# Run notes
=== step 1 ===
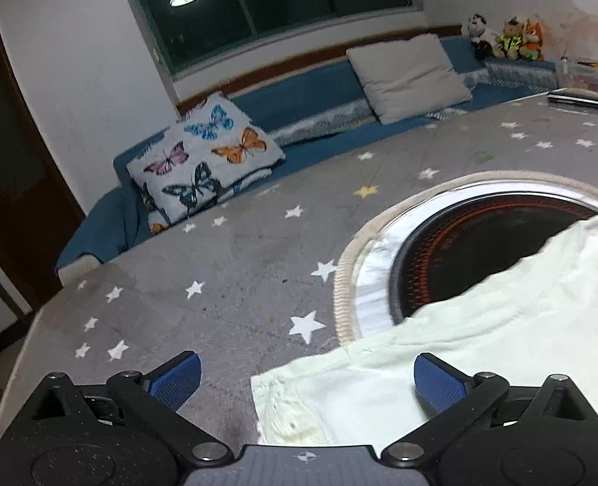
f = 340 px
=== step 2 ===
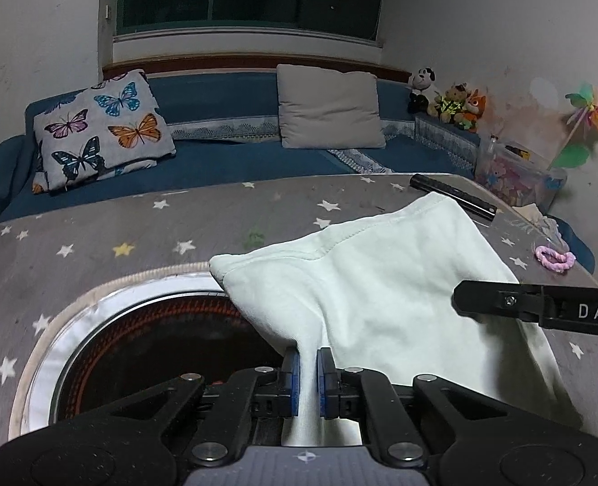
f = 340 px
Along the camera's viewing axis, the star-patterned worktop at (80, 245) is 0.34m out.
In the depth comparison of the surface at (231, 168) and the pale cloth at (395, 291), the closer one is the pale cloth at (395, 291).
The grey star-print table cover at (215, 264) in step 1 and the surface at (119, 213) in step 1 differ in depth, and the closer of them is the grey star-print table cover at (215, 264) in step 1.
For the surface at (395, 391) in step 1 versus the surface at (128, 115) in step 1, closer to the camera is the surface at (395, 391) in step 1.
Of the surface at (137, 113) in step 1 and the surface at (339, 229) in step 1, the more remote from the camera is the surface at (137, 113) in step 1.
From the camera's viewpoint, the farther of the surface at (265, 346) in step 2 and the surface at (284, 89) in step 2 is the surface at (284, 89) in step 2.
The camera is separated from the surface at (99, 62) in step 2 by 1.40m.
